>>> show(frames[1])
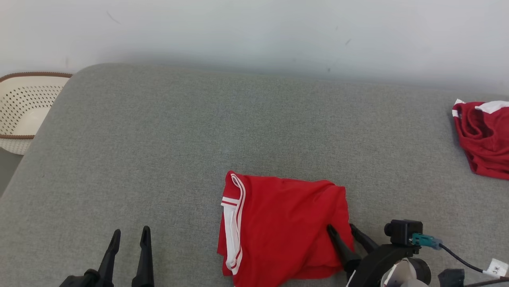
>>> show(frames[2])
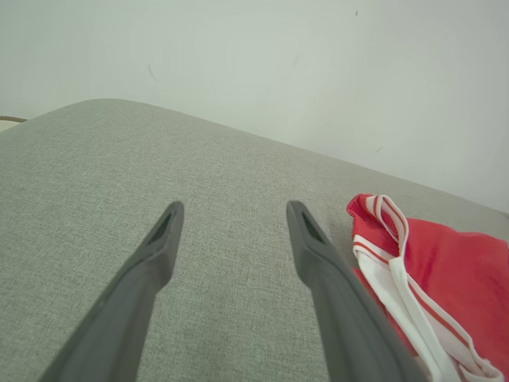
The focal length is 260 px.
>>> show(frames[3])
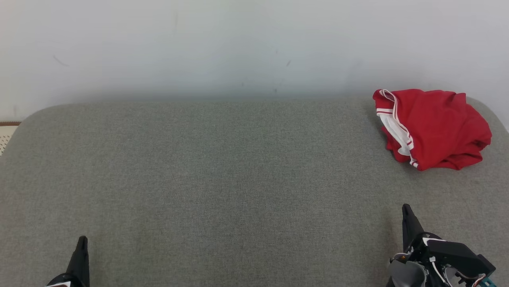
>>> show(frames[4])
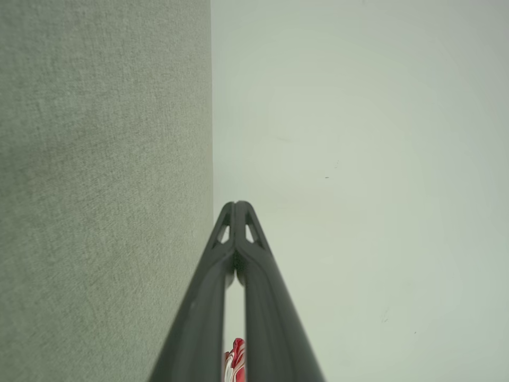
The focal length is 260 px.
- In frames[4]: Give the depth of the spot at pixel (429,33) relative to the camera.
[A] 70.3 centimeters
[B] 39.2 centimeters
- B
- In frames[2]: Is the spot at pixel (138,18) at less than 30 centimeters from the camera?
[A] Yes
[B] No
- B
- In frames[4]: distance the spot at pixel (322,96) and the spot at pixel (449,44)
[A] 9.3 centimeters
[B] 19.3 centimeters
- B
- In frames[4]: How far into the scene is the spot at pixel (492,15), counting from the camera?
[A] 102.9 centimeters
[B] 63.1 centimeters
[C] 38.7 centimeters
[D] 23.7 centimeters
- C
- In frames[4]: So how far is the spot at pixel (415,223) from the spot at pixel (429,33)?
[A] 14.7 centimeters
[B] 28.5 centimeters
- B
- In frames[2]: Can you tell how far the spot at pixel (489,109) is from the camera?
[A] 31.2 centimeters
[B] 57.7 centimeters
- B
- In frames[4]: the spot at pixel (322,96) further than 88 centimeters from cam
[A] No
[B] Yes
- A
